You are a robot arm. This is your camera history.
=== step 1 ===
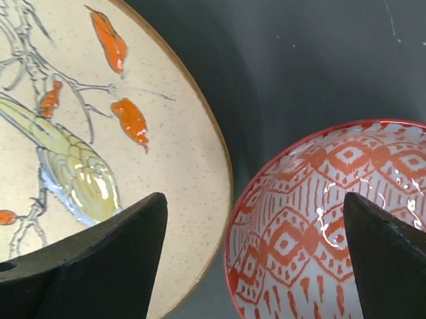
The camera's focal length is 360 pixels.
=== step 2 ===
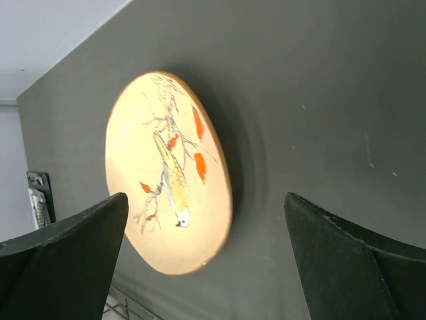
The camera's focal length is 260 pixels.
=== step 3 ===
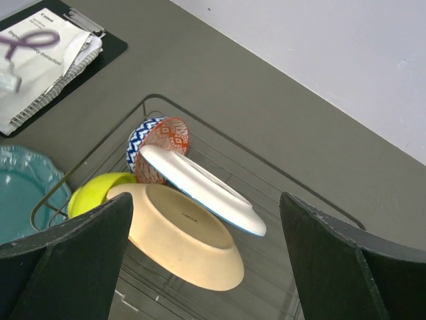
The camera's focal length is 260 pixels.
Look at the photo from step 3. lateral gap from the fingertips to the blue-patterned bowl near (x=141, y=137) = left by 0.093 m
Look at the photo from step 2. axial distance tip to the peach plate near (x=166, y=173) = 0.088 m
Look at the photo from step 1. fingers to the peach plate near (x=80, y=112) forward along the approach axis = 0.051 m
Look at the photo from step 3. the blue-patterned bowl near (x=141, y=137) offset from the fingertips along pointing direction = 0.174 m
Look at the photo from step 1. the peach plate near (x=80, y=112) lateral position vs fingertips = left by 0.089 m
